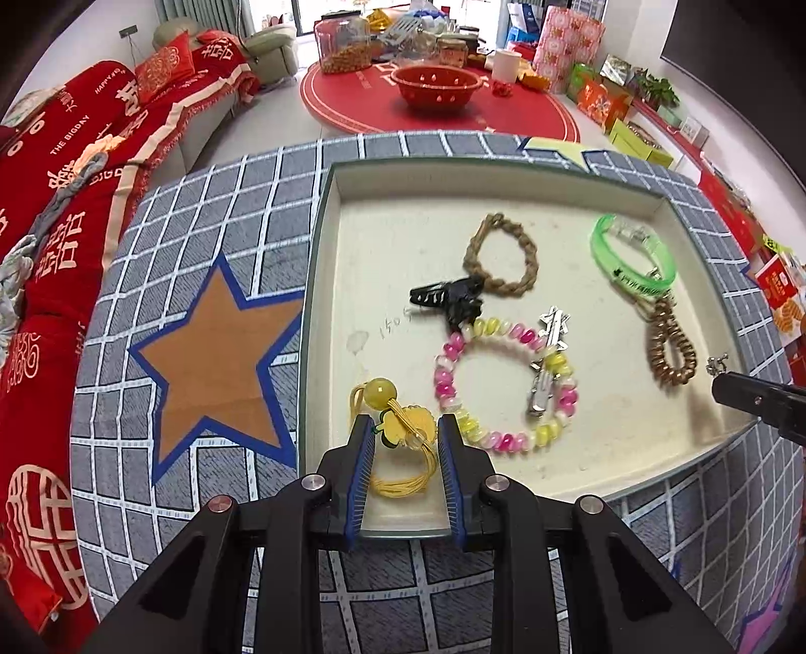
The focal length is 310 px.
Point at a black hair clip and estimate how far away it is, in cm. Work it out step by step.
Position in the image: (457, 298)
Edge pixels: (445, 282), (456, 331)
Size in pixels = sqrt((456 - 445)^2 + (331 - 282)^2) = 50 px
Real size: about 2.6 cm
Depth = focal length * real size / size in pixels = 310 * 2.6 / 50 = 16.1 cm
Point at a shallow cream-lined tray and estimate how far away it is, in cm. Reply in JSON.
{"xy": [396, 226], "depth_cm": 19.3}
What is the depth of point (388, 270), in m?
0.18
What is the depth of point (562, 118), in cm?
51.7
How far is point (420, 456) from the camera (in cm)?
13.7
